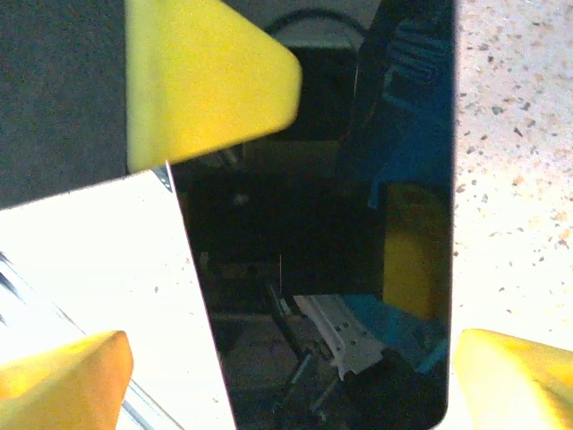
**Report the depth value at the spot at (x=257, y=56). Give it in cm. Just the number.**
6.5

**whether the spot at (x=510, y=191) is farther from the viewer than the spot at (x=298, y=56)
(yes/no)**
yes

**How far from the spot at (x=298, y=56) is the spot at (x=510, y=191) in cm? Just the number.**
11.0

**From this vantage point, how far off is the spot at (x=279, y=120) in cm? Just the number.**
7.4

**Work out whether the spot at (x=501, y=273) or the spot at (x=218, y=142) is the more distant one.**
spot at (x=501, y=273)

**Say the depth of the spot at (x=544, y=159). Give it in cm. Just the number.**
13.6

